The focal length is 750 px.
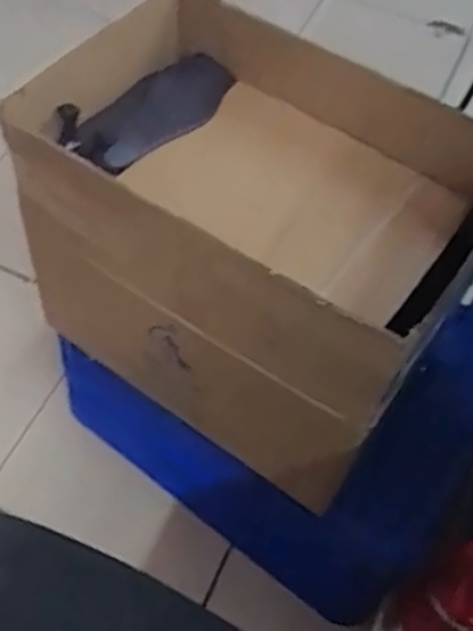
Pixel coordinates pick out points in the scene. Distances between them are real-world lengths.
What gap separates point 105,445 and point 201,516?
0.20 metres

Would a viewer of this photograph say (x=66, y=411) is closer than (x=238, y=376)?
No

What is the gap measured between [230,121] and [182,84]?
9.4 centimetres

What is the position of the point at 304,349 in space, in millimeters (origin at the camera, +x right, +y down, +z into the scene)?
(60, 30, 666)

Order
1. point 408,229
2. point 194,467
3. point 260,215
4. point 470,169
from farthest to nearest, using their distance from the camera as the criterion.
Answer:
point 194,467, point 260,215, point 408,229, point 470,169

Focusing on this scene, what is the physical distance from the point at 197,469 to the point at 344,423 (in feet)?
1.53

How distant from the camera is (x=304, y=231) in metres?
0.97

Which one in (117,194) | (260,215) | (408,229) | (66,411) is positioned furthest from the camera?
(66,411)

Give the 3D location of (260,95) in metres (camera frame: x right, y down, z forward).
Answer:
(0.028, -0.260, 0.879)

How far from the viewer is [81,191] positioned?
0.69 meters

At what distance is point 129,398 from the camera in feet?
3.67

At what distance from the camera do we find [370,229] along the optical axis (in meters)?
0.90

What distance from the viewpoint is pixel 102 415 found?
1.18 metres

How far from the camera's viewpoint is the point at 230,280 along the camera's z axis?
66.4 cm

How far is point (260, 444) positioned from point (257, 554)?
338 mm

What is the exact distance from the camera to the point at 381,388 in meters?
0.64

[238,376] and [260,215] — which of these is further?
[260,215]

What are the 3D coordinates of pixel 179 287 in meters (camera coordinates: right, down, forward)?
(-0.055, -0.027, 0.720)

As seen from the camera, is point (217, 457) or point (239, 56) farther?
point (217, 457)

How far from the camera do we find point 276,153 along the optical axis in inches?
36.68

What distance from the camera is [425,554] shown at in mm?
1031

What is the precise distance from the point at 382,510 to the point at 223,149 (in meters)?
0.55

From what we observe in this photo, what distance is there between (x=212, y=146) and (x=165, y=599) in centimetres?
60.4
